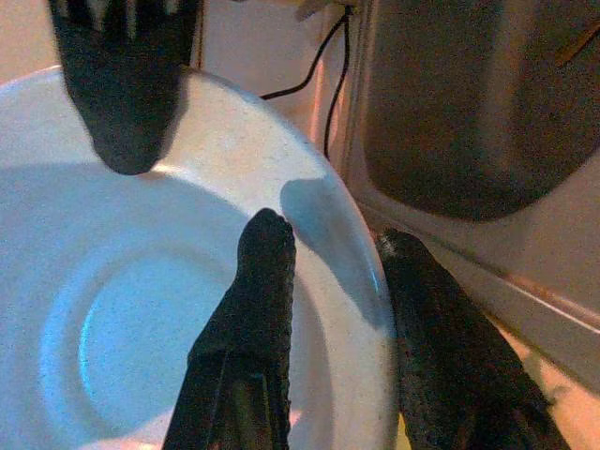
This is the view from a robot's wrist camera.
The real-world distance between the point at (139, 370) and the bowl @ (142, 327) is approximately 1.6 cm.
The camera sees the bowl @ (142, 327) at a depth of 14.1 cm.
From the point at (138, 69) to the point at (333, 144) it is 44.0 cm.
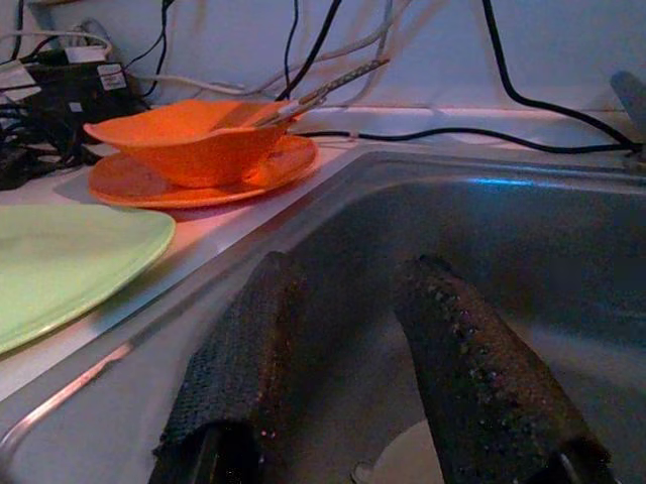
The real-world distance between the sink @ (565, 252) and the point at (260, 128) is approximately 28.0 cm.
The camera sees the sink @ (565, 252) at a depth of 34.8 cm.
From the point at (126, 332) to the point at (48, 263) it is 10.9 cm.
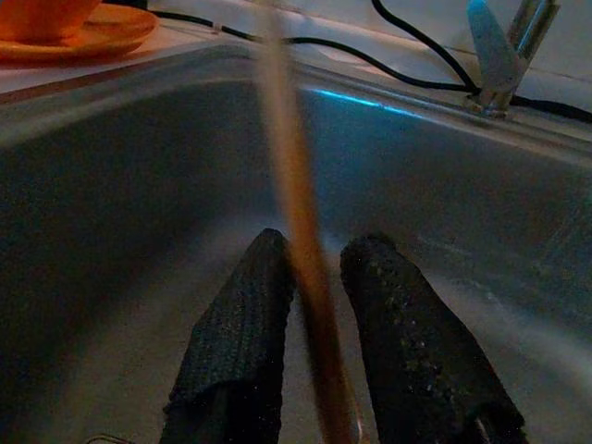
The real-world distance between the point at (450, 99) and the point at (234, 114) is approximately 19.4 cm.
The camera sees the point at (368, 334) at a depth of 7.6 cm.
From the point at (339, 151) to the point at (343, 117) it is 3.0 cm.
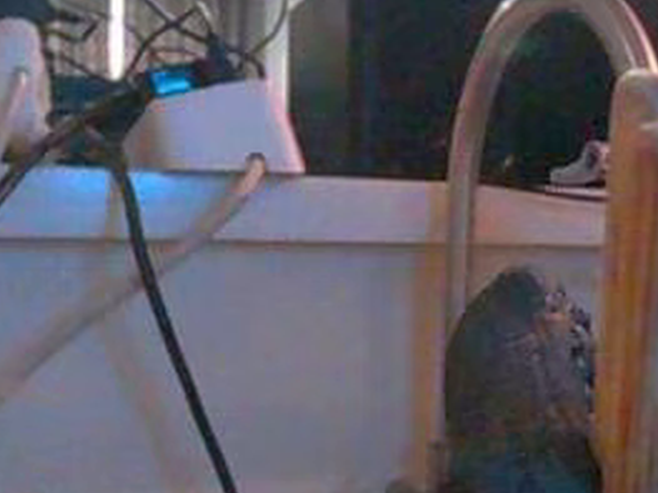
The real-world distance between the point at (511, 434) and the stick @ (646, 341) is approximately 1.2 cm.
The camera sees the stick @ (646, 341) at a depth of 6.5 cm.
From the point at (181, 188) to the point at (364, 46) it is 19.4 cm.
